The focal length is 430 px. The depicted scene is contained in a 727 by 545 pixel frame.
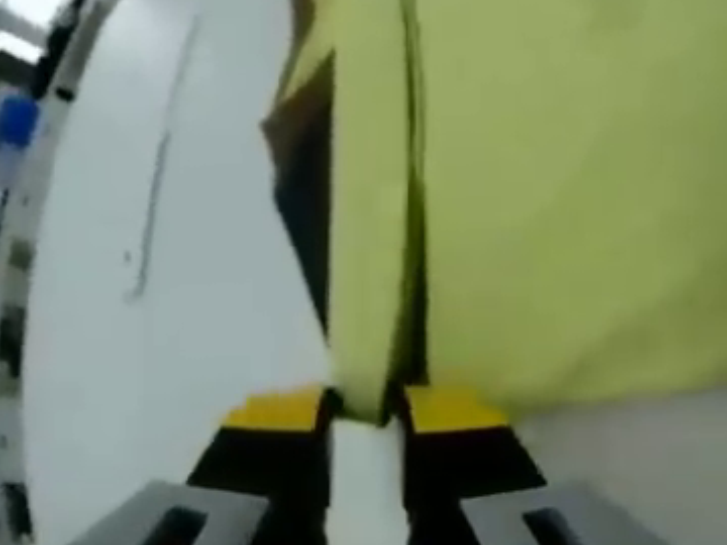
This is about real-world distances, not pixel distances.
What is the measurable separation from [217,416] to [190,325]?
0.179 feet

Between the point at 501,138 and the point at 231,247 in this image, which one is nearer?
the point at 501,138

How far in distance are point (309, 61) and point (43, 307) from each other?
1.944 feet

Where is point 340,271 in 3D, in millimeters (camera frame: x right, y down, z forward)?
(-7, 0, 134)

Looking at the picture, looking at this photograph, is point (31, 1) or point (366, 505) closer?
point (366, 505)

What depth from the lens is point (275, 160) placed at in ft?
0.619

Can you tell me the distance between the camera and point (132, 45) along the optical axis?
483 millimetres

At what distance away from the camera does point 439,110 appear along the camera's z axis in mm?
126

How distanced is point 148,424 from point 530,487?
0.804ft

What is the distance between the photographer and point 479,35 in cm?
12.1

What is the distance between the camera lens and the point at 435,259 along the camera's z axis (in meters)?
0.122

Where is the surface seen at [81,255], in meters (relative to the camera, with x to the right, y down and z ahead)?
(-0.311, -0.007, 0.401)

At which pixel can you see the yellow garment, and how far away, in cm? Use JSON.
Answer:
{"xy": [606, 114], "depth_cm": 9.5}

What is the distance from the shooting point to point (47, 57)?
1854mm

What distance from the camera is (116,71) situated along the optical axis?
0.503 meters

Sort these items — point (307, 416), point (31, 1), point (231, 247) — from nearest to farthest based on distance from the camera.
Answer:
point (307, 416)
point (231, 247)
point (31, 1)

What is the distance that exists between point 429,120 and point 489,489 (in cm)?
10.6

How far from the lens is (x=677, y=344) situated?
0.079m
